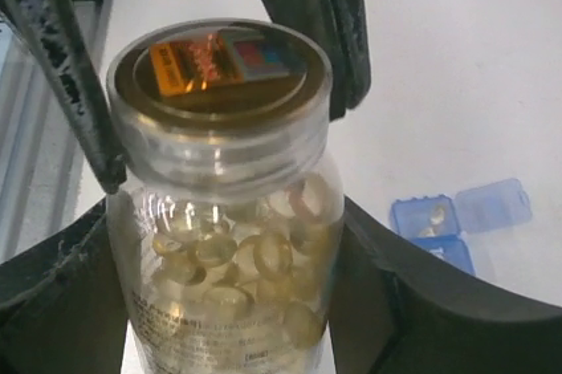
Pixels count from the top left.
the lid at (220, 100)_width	1.3 inches
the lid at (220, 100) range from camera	3.2 inches
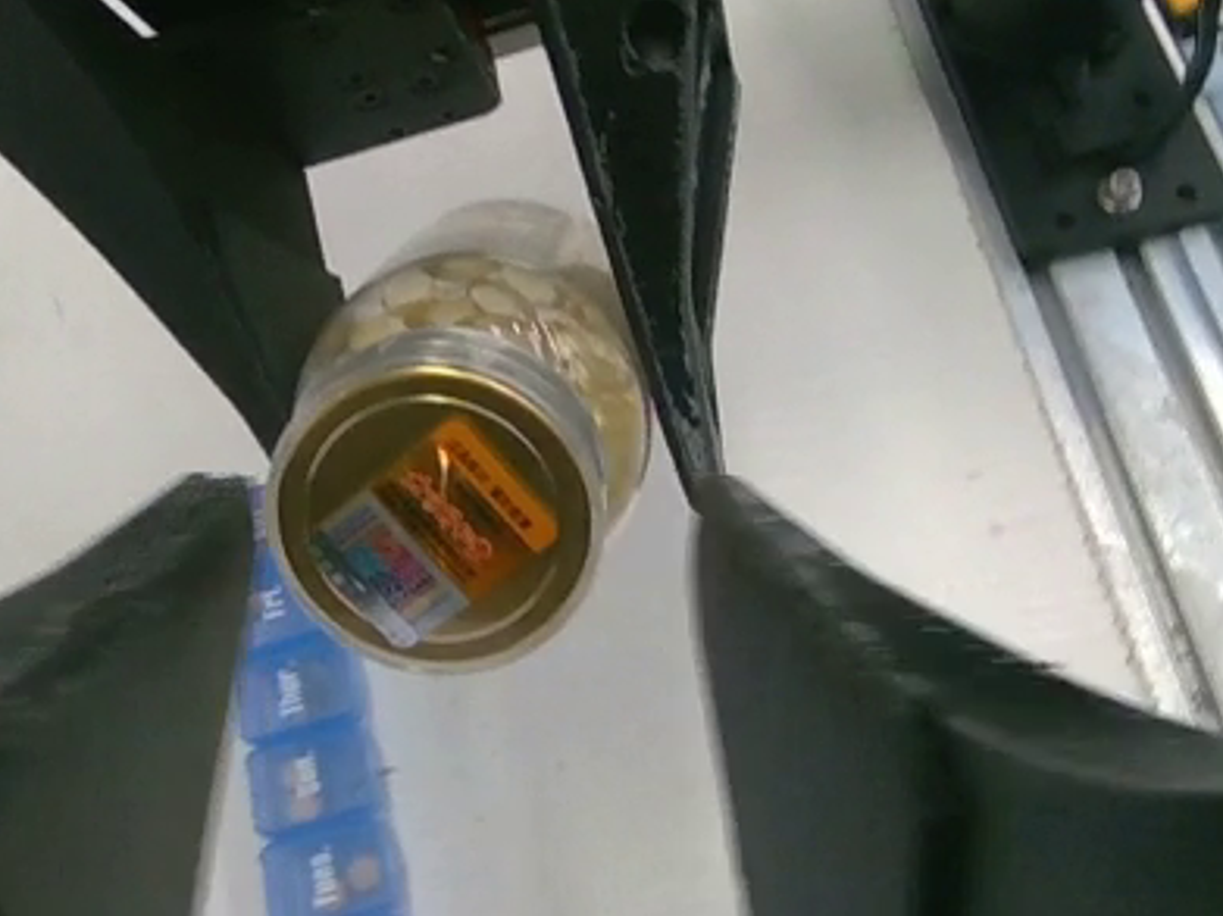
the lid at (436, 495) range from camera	5.5 inches
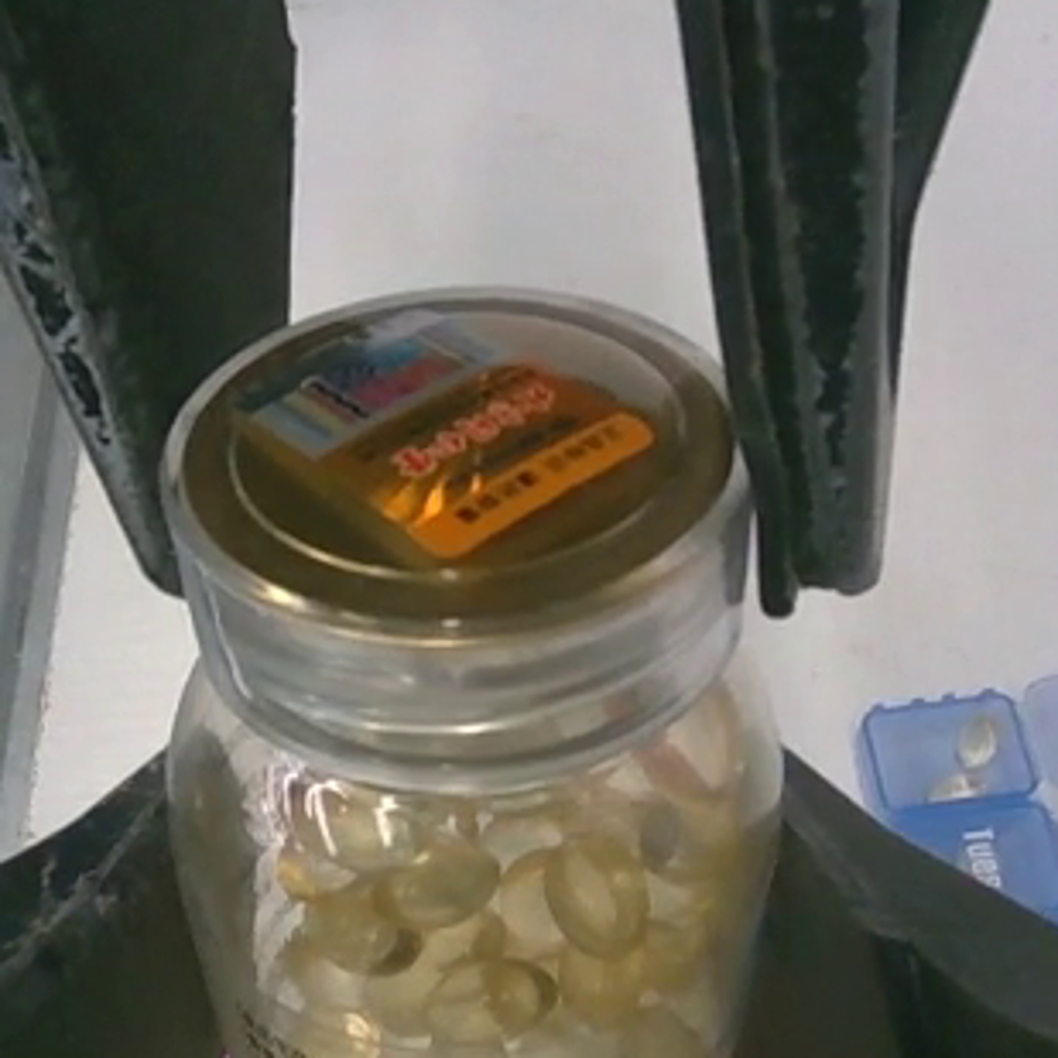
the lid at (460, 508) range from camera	3.2 inches
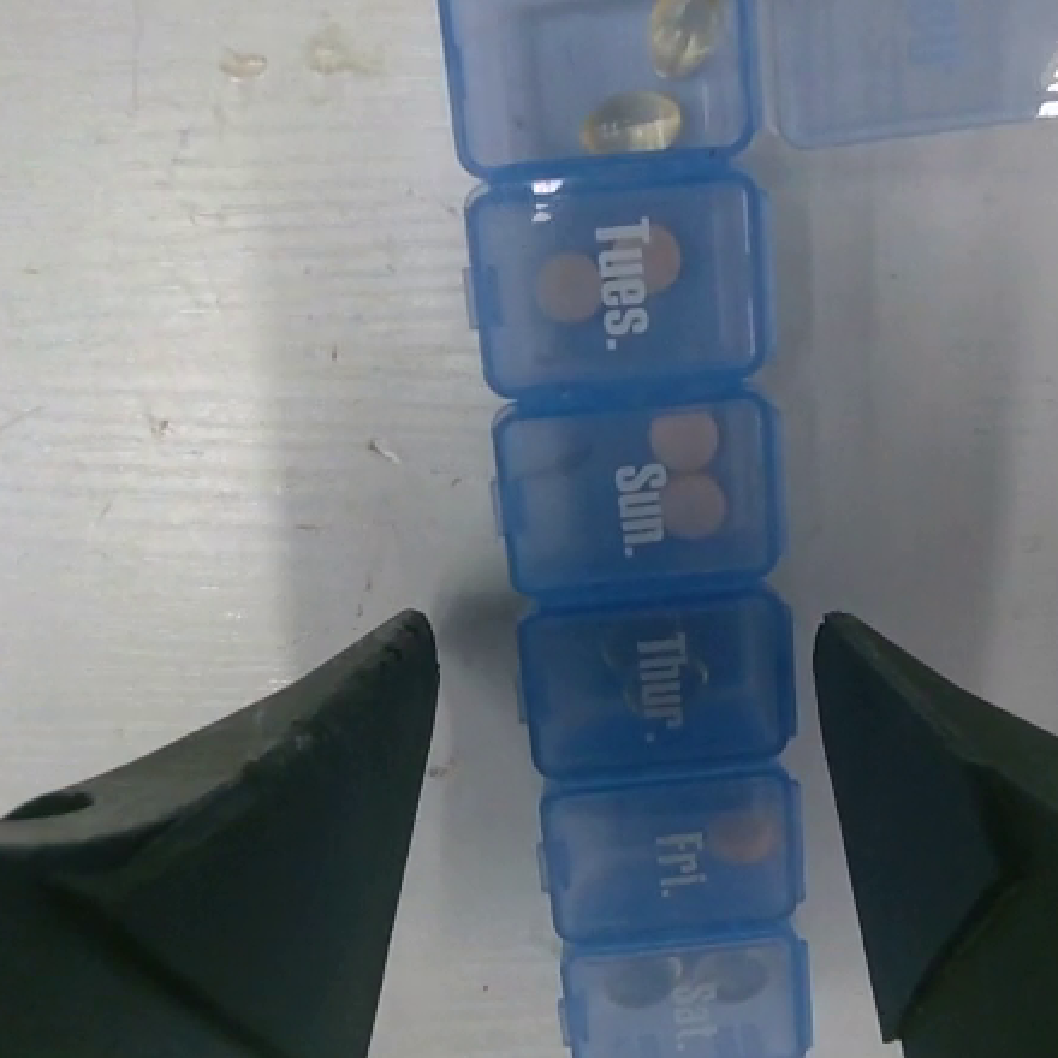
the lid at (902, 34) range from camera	5.4 inches
